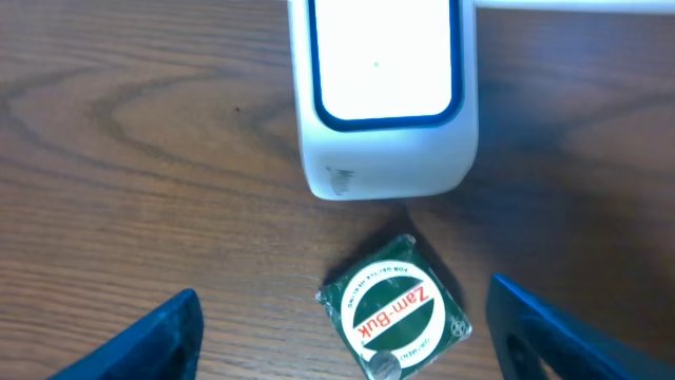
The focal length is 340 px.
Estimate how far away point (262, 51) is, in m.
0.251
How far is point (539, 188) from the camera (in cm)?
22.0
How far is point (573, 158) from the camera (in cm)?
22.4
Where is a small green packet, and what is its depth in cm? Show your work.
Location: (399, 321)
Edge pixels: (347, 345), (440, 282)
Span in pixels = sqrt((440 - 347)^2 + (345 - 282)^2) = 112 px
Real span: about 6.1 cm
Depth = focal length * real span / span in pixels = 340 * 6.1 / 112 = 18.5 cm
